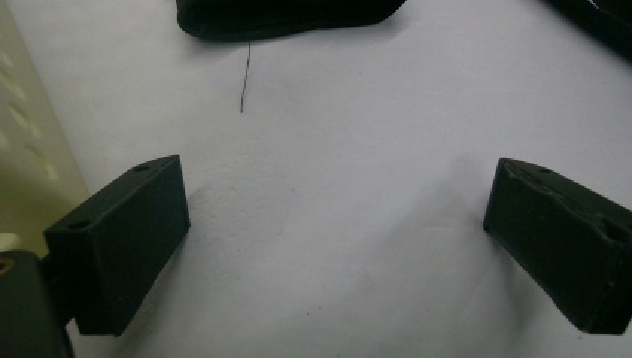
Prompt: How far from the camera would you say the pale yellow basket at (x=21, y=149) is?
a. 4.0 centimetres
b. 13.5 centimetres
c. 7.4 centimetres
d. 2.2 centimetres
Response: c. 7.4 centimetres

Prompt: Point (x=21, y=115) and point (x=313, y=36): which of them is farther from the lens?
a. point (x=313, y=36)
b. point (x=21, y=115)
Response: a. point (x=313, y=36)

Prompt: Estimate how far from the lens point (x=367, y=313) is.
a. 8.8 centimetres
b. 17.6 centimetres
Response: a. 8.8 centimetres

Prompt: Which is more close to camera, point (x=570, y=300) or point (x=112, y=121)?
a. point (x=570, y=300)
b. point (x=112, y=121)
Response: a. point (x=570, y=300)

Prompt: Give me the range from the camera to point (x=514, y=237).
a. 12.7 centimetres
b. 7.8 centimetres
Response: b. 7.8 centimetres

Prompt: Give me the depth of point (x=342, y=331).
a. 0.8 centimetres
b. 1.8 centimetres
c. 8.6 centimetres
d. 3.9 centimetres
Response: c. 8.6 centimetres

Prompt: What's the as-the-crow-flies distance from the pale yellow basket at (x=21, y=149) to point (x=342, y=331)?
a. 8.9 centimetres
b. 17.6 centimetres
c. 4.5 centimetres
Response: a. 8.9 centimetres

